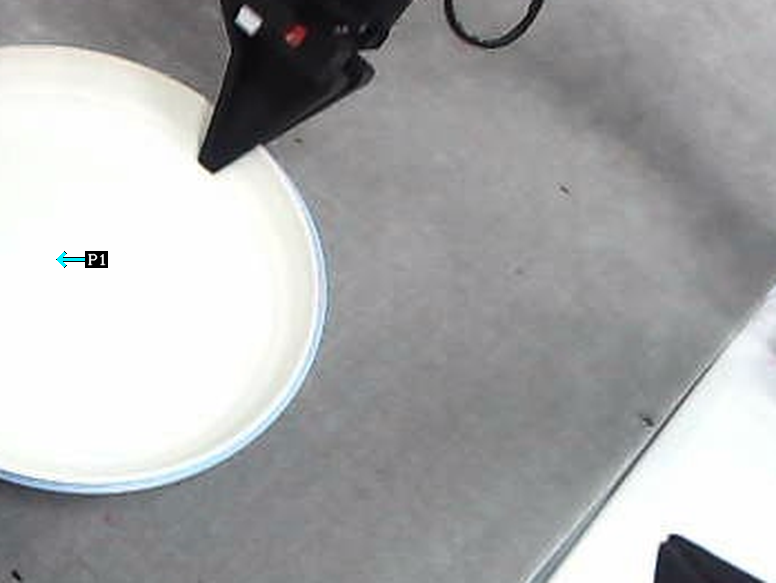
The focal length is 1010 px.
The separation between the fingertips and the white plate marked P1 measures 36.8 cm.
